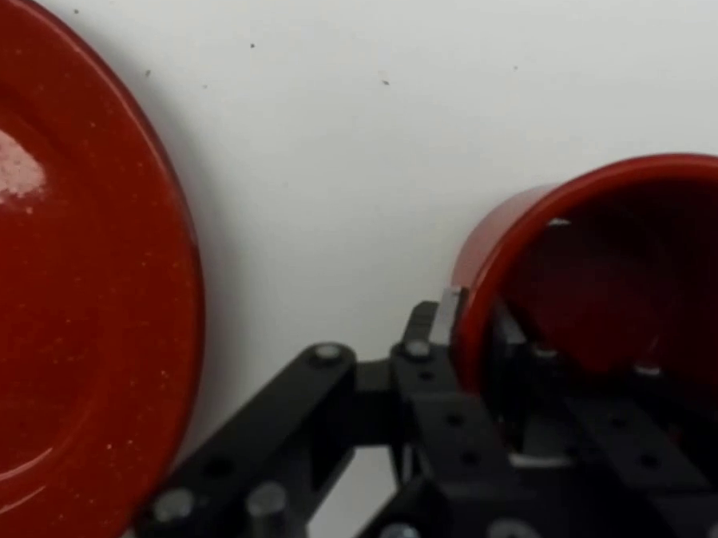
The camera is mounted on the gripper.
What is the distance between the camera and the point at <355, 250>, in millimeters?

232 mm

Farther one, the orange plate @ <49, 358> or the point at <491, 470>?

The orange plate @ <49, 358>

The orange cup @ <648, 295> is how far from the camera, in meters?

0.216 m

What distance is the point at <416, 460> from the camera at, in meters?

0.102 m

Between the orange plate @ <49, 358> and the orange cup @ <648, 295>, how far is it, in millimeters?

240 mm

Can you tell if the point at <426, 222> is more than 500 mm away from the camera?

No

